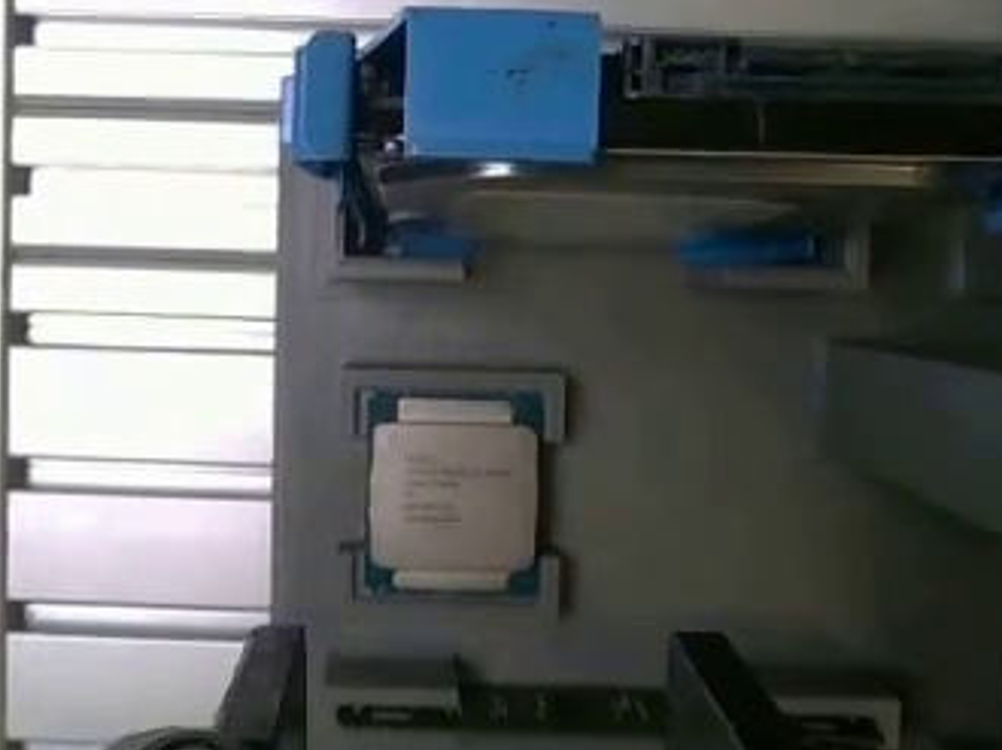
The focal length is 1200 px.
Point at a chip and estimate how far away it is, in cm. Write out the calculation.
Position in the image: (453, 496)
Edge pixels: (368, 507), (535, 507)
Apparent span = 535 - 368 = 167 px
True span ≈ 4.2 cm
Depth = focal length · true span / apparent span = 1200 · 4.2 / 167 = 30.2 cm
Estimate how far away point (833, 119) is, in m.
0.163
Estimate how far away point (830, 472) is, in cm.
31.3
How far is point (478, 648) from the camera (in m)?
0.318
